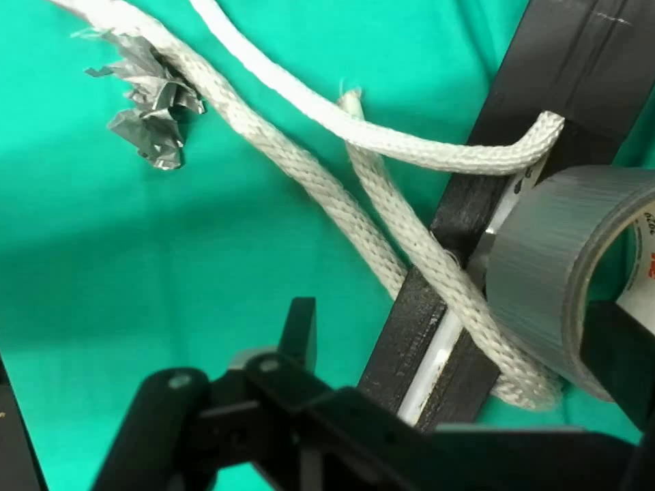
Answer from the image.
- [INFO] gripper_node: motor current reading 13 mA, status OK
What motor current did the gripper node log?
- 13 mA
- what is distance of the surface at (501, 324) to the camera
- ~0.231 m
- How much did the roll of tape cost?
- I can't tell the tape's price from the photo.
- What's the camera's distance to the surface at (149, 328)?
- ~0.380 m
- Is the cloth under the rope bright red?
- No, the cloth under the rope is green.
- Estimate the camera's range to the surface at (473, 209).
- ~0.259 m
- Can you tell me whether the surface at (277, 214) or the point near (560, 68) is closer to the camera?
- The point near (560, 68)
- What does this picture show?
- A white braided rope is threaded around a black bar-shaped object on a green cloth, with a roll of grey tape on the right, a crumpled piece of silvery tape at the upper left, and black gripper parts at the bottom.
